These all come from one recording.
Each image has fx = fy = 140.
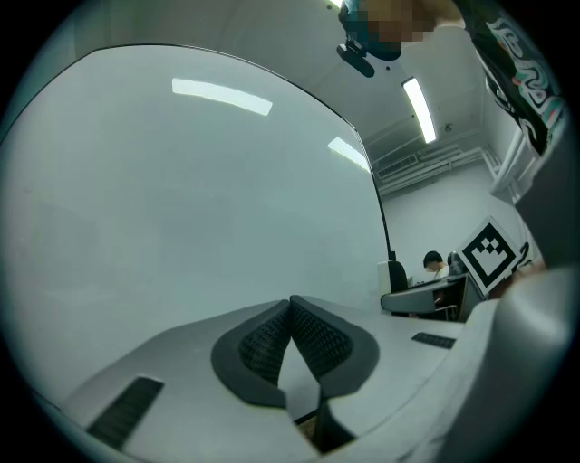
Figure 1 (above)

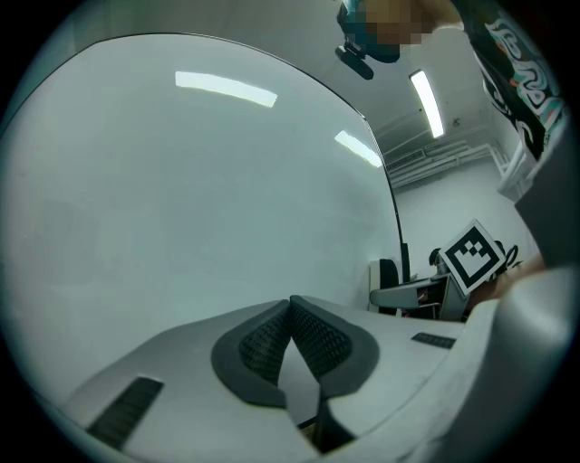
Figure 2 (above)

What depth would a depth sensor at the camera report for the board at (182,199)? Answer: 9.8 cm
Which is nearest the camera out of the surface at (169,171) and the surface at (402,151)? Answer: the surface at (169,171)
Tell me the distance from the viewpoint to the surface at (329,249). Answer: 17.6 cm
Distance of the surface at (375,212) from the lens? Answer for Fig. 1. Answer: 36.5 cm
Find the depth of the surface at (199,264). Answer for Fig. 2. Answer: 9.8 cm
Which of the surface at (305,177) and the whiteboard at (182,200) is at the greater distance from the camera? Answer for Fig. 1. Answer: the surface at (305,177)
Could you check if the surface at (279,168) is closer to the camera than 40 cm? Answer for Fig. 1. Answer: yes
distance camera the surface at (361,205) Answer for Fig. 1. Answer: 32.3 cm
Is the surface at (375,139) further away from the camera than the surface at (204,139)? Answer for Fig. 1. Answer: yes
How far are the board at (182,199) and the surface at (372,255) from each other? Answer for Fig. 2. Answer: 29.4 cm
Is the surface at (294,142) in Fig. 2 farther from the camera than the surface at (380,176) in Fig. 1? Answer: no
